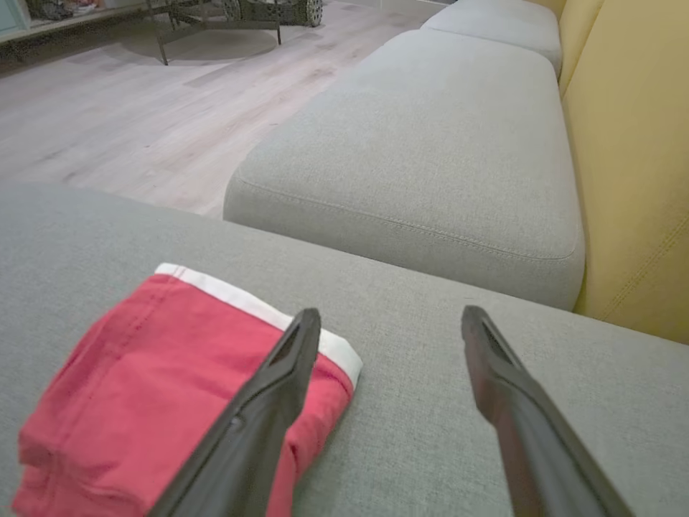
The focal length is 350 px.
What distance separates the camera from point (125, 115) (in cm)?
147.8

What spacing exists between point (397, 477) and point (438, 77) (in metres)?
0.892

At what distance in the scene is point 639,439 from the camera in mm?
245

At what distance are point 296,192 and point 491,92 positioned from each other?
23.44 inches

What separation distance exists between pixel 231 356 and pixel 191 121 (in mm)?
1451

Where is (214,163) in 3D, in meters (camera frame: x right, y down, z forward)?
(-0.428, -0.315, 1.236)

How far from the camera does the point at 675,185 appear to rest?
32.8 centimetres

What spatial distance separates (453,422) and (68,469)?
22.6 centimetres

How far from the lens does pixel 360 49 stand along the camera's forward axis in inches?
89.31

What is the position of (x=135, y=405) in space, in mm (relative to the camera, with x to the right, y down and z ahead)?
(-113, 80, 204)

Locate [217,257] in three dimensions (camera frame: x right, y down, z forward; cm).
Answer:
(-12.6, -0.1, 37.7)

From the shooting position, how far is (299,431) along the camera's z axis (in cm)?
20.2

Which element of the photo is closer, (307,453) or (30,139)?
(307,453)

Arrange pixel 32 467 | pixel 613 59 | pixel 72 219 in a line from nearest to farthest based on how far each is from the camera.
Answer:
1. pixel 32 467
2. pixel 72 219
3. pixel 613 59

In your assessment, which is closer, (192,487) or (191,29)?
(192,487)

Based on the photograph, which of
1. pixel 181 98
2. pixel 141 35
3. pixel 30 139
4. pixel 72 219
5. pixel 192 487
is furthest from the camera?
pixel 141 35

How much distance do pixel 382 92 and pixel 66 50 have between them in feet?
7.213

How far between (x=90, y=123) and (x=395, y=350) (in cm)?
161.3

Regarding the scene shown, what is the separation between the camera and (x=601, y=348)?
0.308m

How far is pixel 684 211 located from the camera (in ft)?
1.044

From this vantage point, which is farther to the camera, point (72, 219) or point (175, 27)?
point (175, 27)

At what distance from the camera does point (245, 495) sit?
0.066 m

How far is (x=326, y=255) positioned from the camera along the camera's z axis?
387 mm
